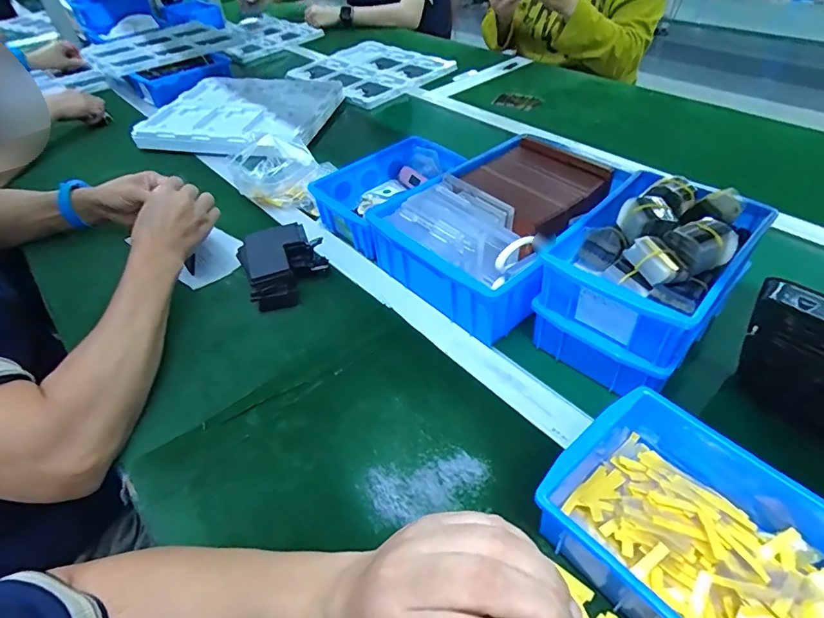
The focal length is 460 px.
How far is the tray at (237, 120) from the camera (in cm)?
92.0
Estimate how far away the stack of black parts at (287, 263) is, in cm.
55.2
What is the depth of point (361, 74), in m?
1.079
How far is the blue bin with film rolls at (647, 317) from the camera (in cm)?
43.0
